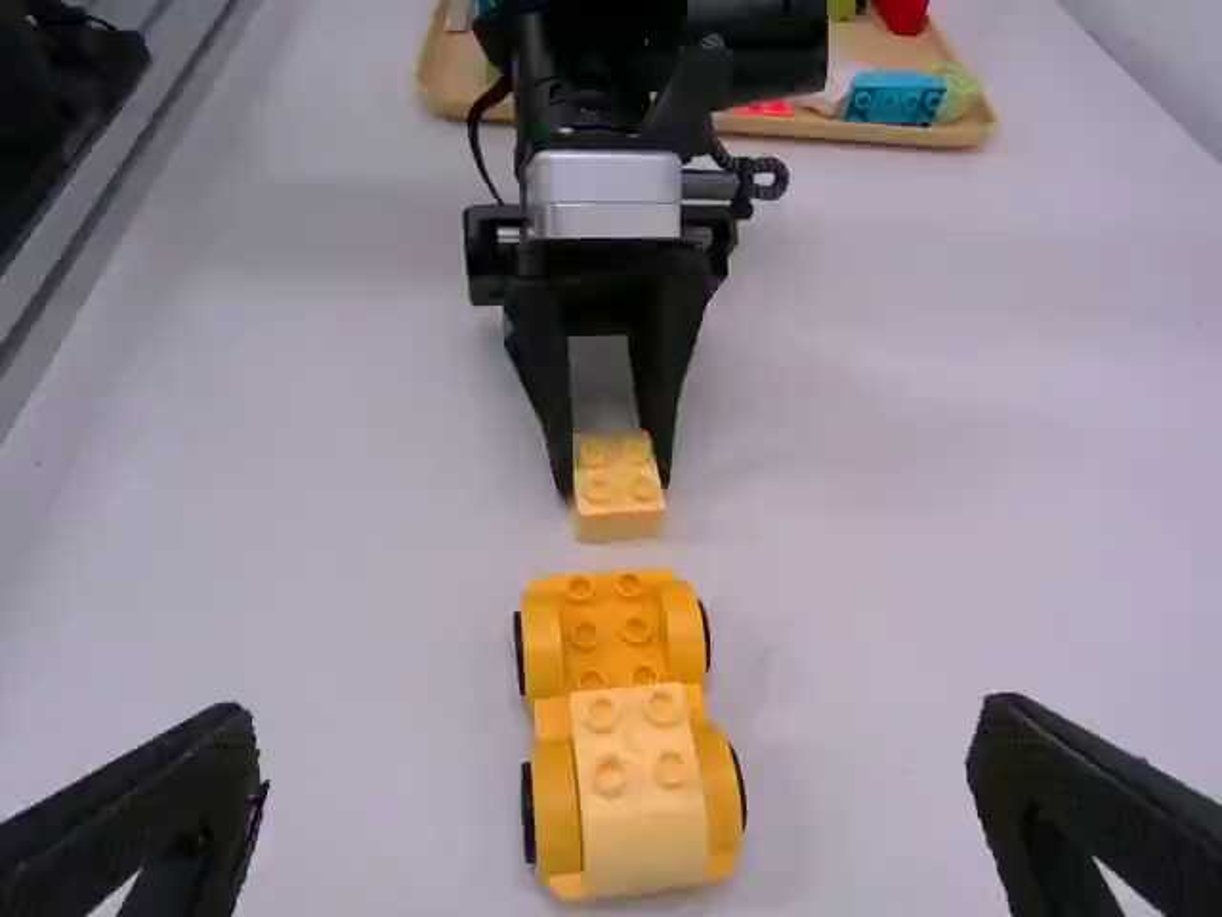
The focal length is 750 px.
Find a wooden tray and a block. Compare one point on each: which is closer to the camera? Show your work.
Wooden tray: pixel (451, 71), depth: about 49.1 cm
Block: pixel (617, 482), depth: about 27.8 cm
Depths: 27.8 < 49.1
Closer to the camera: block
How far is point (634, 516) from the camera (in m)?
0.276
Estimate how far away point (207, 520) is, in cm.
27.7
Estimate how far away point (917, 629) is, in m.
0.270
